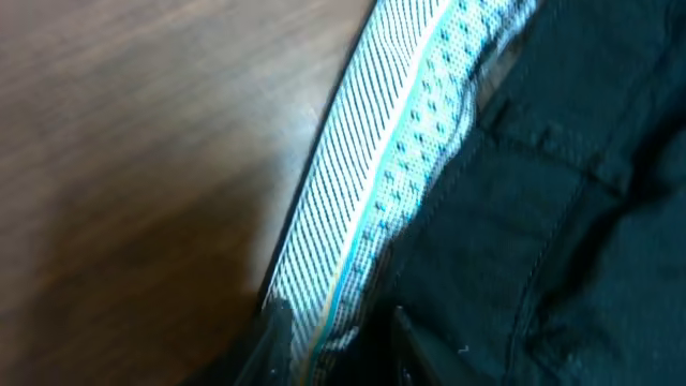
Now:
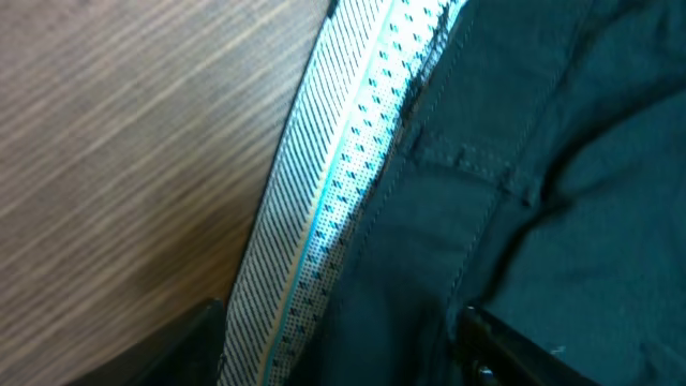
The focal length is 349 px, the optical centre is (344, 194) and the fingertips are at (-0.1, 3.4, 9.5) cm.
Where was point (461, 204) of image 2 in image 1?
[542, 187]
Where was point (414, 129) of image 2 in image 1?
[498, 101]
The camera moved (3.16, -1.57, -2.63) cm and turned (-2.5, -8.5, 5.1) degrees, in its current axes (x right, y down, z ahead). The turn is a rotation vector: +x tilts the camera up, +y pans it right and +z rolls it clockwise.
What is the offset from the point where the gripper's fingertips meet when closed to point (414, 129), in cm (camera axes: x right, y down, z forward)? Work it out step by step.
Match in image 1: (498, 101)
Lens distortion: small
Corrected for the turn = (498, 101) rotated by (2.5, 8.5, -5.1) degrees = (557, 59)
Shift in x = 557 - 414 = 143 px
Pixels from centre = 557 - 344 = 213 px
Depth = (focal length * move right - pixels from centre * move ahead) / shift = (349 * 3.16 - 213 * (-2.63)) / 143 = (1102.84 - (-560.19)) / 143 = 1663.03 / 143 = 11.6 cm
Right of the camera = (x - centre x) * depth / focal length = (414 - 344) * 11.6 / 349 = 2.3 cm
Down from the camera = (y - centre y) * depth / focal length = (129 - 194) * 11.6 / 349 = -2.2 cm
Offset = (right, down, depth) - fingertips = (2.3, -2.2, 11.6) - (-0.1, 3.4, 9.5) = (2.4, -5.6, 2.1) cm
Would closing now pinch that exact spot? no
